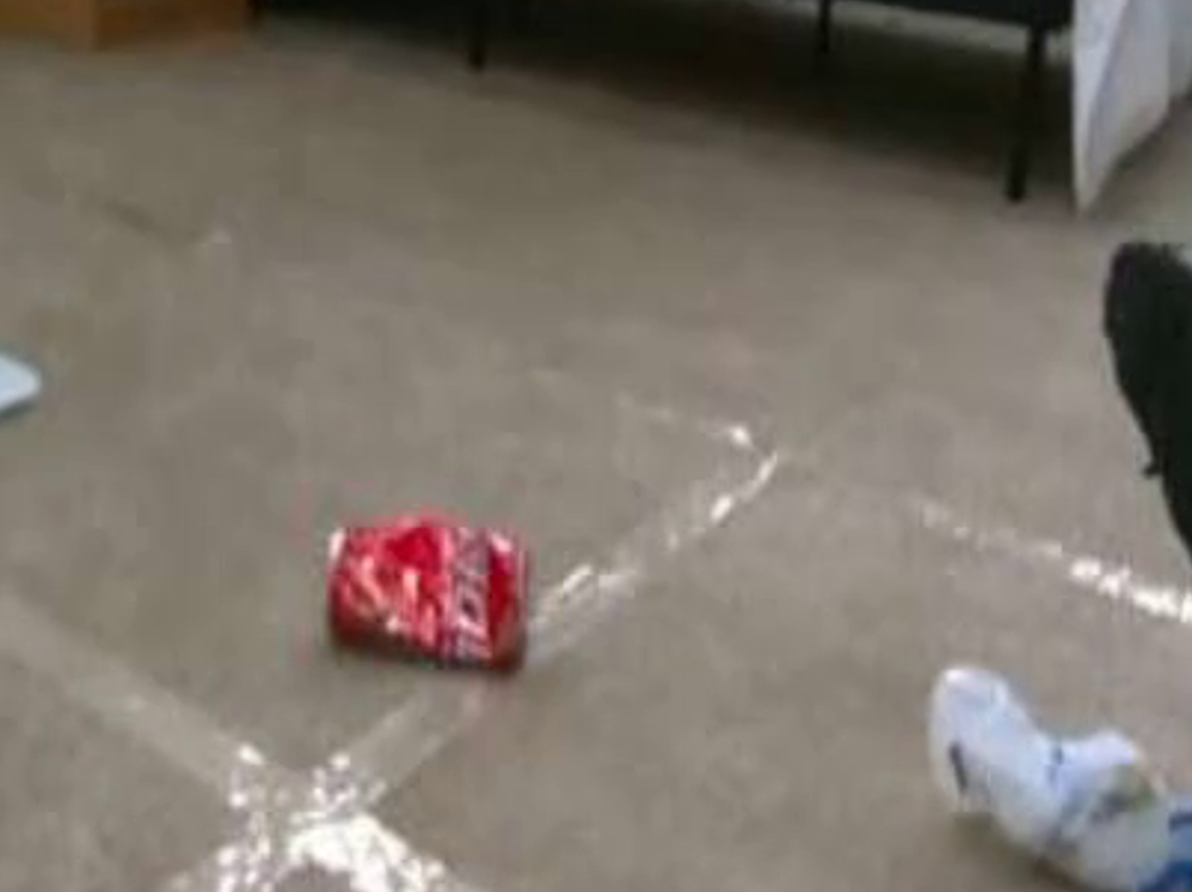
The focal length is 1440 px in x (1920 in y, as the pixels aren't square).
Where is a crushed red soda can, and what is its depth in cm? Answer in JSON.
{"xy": [425, 585], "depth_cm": 95.3}
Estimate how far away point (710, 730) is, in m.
0.900
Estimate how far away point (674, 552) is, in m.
1.094
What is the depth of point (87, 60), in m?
2.507
